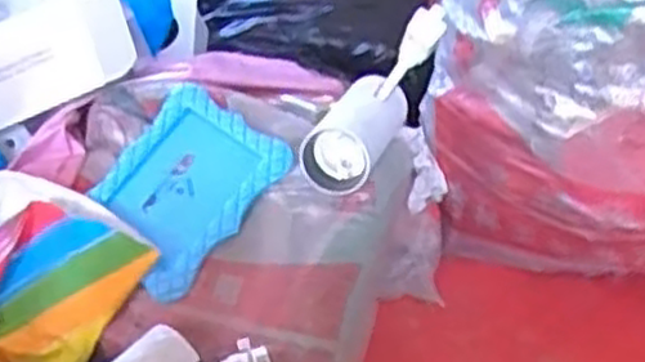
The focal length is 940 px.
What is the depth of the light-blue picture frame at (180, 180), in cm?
105.4
